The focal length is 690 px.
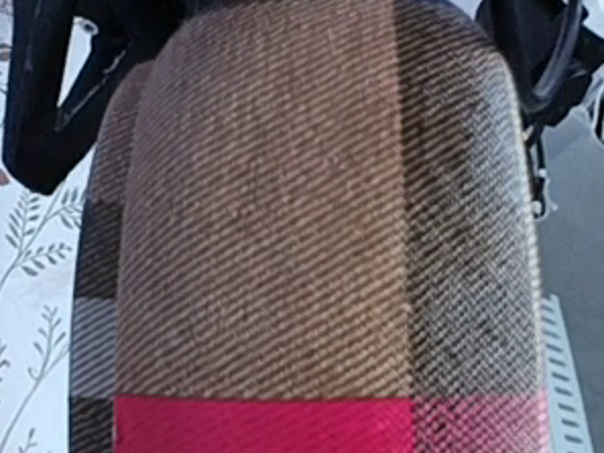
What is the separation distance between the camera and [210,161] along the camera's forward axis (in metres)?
0.088

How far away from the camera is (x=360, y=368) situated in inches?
3.19

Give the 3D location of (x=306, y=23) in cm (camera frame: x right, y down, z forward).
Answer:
(0.0, -2.7, 8.9)

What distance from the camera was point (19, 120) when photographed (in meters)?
0.143

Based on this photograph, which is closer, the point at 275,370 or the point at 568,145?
the point at 275,370

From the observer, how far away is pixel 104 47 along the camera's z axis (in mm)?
186

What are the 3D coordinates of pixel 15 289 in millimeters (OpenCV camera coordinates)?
(-115, 27, 263)

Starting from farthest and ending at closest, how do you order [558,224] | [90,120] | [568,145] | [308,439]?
[568,145] > [558,224] > [90,120] > [308,439]

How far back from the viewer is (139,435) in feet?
0.281

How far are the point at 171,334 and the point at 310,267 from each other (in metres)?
0.019

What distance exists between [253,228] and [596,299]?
483 millimetres

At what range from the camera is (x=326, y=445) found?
0.260 ft

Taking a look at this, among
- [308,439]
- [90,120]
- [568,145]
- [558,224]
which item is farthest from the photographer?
[568,145]

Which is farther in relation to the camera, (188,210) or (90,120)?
(90,120)

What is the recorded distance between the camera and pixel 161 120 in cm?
9.2

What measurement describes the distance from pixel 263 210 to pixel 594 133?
709 mm

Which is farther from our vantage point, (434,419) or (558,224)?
(558,224)

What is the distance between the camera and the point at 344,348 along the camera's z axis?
0.267 ft

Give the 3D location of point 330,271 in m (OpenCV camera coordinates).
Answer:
(0.003, 0.005, 0.083)

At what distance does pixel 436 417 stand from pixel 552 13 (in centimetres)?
36.9

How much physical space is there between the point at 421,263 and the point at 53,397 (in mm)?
205

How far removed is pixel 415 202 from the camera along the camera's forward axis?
0.281 ft

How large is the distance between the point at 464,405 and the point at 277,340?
0.97 inches
